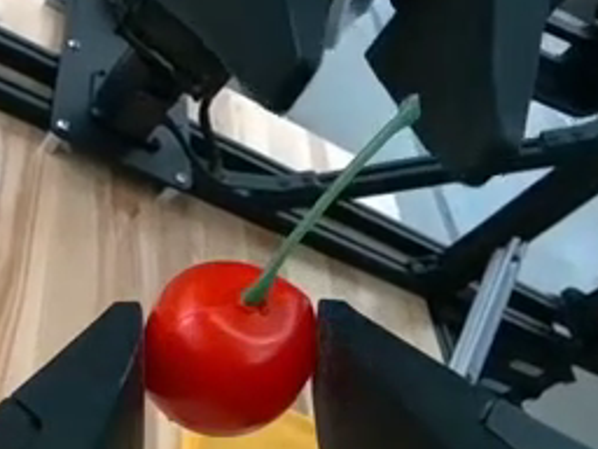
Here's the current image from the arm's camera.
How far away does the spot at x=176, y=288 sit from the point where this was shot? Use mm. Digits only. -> 102
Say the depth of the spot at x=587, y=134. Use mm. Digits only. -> 661
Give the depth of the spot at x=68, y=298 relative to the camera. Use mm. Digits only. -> 485
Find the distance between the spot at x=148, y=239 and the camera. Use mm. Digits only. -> 570
